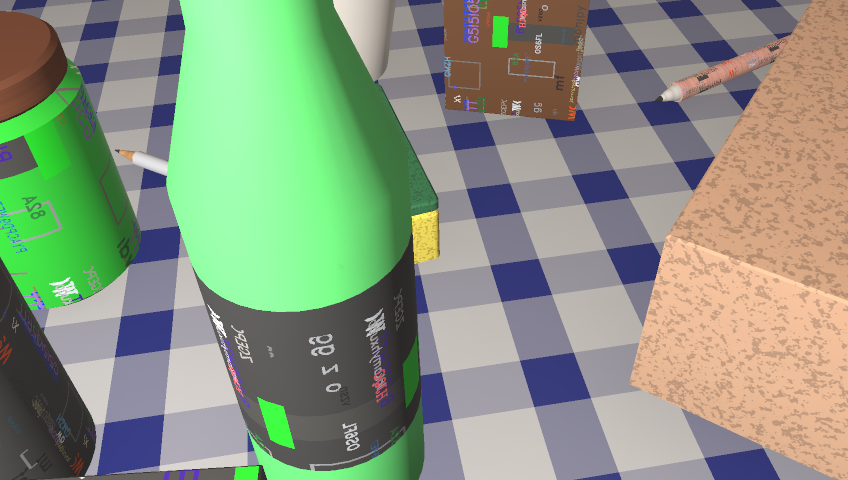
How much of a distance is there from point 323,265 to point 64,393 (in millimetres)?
139

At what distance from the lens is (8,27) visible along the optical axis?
30.7 centimetres

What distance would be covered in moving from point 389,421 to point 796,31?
0.248 meters

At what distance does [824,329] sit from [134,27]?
463 millimetres

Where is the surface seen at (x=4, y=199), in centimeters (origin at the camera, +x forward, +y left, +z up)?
(30.0, 16.0, 1.5)

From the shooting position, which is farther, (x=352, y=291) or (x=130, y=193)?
(x=130, y=193)

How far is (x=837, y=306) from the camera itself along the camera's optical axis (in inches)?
9.23

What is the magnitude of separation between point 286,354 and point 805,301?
15.6cm

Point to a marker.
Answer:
(723, 72)

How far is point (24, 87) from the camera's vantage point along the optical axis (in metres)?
0.284

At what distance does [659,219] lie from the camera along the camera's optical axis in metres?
0.379

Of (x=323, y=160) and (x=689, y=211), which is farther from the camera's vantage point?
(x=689, y=211)

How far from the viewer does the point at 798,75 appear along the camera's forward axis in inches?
12.53

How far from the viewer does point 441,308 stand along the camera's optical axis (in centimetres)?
34.3

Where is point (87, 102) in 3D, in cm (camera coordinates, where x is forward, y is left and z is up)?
(31.8, 13.6, 5.6)

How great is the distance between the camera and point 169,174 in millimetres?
188

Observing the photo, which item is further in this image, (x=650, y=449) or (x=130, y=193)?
(x=130, y=193)

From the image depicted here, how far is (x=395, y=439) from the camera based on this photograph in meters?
0.249
